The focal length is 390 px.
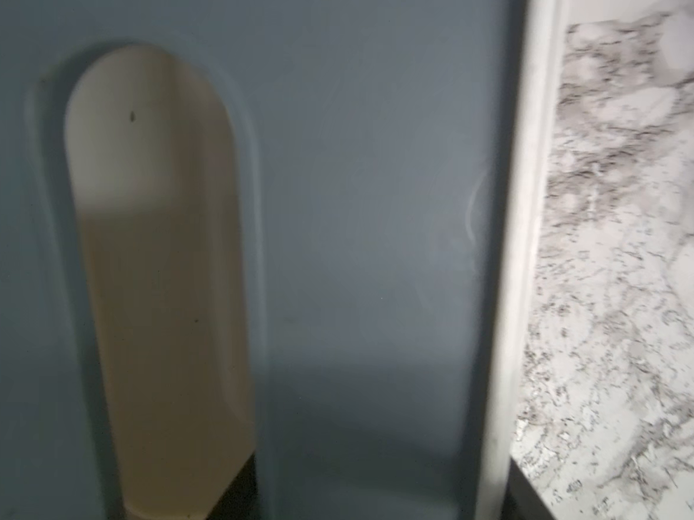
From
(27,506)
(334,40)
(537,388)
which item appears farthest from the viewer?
(537,388)

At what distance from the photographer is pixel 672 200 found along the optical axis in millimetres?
265

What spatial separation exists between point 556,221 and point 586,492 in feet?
0.535

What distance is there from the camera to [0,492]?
2.72 inches

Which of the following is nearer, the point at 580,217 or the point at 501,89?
the point at 501,89

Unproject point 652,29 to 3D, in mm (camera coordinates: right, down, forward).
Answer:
(225, -159, 265)

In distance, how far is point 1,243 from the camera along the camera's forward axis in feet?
0.190

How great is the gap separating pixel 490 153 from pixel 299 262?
0.029 meters

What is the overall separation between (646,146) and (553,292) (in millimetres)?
124

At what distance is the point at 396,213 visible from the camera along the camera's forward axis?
52mm

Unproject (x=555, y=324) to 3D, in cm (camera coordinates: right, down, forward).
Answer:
(13.6, 3.9, 24.9)

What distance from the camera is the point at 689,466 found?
261 millimetres

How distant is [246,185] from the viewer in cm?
5.3

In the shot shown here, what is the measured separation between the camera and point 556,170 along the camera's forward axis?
0.251 m

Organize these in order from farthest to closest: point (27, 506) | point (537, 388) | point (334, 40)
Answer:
point (537, 388)
point (27, 506)
point (334, 40)

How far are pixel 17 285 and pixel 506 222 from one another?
69 millimetres

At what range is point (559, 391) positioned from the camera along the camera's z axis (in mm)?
249

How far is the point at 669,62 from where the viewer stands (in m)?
0.267

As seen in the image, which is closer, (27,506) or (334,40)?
(334,40)

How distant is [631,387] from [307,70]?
30.4 centimetres

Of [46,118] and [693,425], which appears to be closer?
[46,118]

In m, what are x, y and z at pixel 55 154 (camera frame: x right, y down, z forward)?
(-0.040, -0.014, 0.056)

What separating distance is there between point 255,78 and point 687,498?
36.4cm
